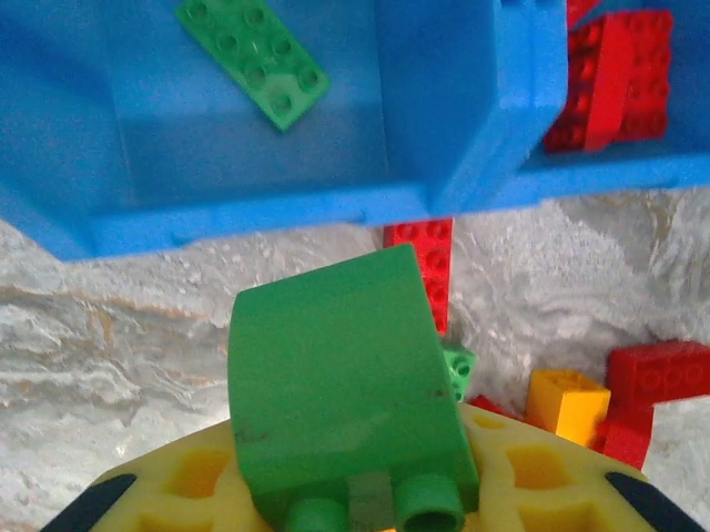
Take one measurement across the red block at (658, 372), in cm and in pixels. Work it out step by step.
Physical size ≈ 3.5 cm
Endpoints: (655, 345), (663, 401)
Size in the image = √((663 − 655)² + (401 − 345)²) = 57 px
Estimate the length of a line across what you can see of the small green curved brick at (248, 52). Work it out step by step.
Physical size ≈ 3.1 cm
Endpoints: (229, 71), (281, 23)
Size in the image = √((281 − 229)² + (71 − 23)²) = 71 px
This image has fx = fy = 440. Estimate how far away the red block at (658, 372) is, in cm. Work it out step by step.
Distance = focal length × physical size / size in the image = 440 × 3.5 / 57 = 27.0 cm
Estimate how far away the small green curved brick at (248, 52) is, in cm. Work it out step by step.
Distance = focal length × physical size / size in the image = 440 × 3.1 / 71 = 19.2 cm
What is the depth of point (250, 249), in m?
0.22
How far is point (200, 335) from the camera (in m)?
0.23
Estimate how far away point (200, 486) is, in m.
0.06
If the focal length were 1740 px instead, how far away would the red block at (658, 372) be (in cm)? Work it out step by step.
Distance = focal length × physical size / size in the image = 1740 × 3.5 / 57 = 106.8 cm
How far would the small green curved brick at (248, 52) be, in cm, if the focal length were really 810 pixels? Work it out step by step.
Distance = focal length × physical size / size in the image = 810 × 3.1 / 71 = 35.4 cm
